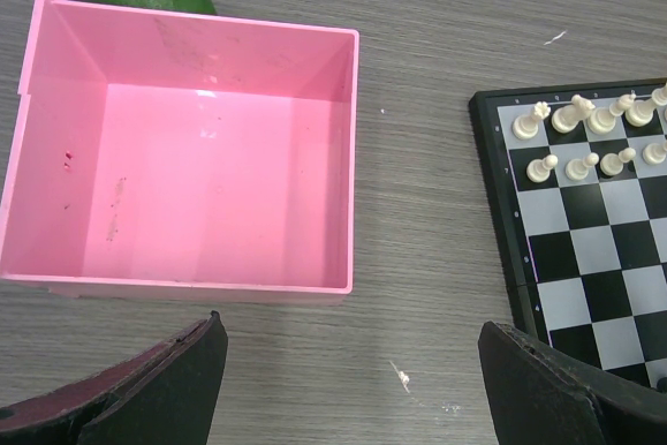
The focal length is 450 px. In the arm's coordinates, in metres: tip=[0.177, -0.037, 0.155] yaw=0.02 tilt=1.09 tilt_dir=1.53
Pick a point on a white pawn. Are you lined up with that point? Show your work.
White pawn: at (654, 152)
Spot straight below the gripper: (328, 353)
Gap right in the image ≈ 0.228 m
Gap up in the image ≈ 0.140 m
Image right, in the arm's axes = (cos(yaw), sin(yaw)) = (cos(0.02), sin(0.02)) = (1.000, 0.020)
Image up, in the arm's axes = (-sin(yaw), cos(yaw)) = (-0.020, 1.000)
Move = gap right × image right + gap up × image up = 0.228 × (1.000, 0.020) + 0.140 × (-0.020, 1.000) = (0.225, 0.145) m
Target = tip + move = (0.177, -0.037) + (0.225, 0.145) = (0.402, 0.108) m
Length of the move = √(0.225² + 0.145²) = 0.268 m
Lined up (within 0.02 m)? 0.268 ≥ 0.02, so no
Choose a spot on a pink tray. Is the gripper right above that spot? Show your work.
Pink tray: at (181, 166)
Spot straight below the gripper: (328, 353)
Gap right in the image ≈ -0.099 m
Gap up in the image ≈ 0.120 m
Image right, in the arm's axes = (cos(yaw), sin(yaw)) = (cos(0.02), sin(0.02)) = (1.000, 0.020)
Image up, in the arm's axes = (-sin(yaw), cos(yaw)) = (-0.020, 1.000)
Move = gap right × image right + gap up × image up = -0.099 × (1.000, 0.020) + 0.120 × (-0.020, 1.000) = (-0.101, 0.118) m
Target = tip + move = (0.177, -0.037) + (-0.101, 0.118) = (0.076, 0.081) m
Length of the move = √((-0.101)² + 0.118²) = 0.155 m
Lined up (within 0.02 m)? 0.155 ≥ 0.02, so no
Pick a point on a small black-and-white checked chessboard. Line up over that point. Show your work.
Small black-and-white checked chessboard: at (619, 262)
Spot straight below the gripper: (328, 353)
Gap right in the image ≈ 0.197 m
Gap up in the image ≈ 0.061 m
Image right, in the arm's axes = (cos(yaw), sin(yaw)) = (cos(0.02), sin(0.02)) = (1.000, 0.020)
Image up, in the arm's axes = (-sin(yaw), cos(yaw)) = (-0.020, 1.000)
Move = gap right × image right + gap up × image up = 0.197 × (1.000, 0.020) + 0.061 × (-0.020, 1.000) = (0.196, 0.065) m
Target = tip + move = (0.177, -0.037) + (0.196, 0.065) = (0.373, 0.028) m
Length of the move = √(0.196² + 0.065²) = 0.206 m
Lined up already (within 0.02 m)? 0.206 ≥ 0.02, so no
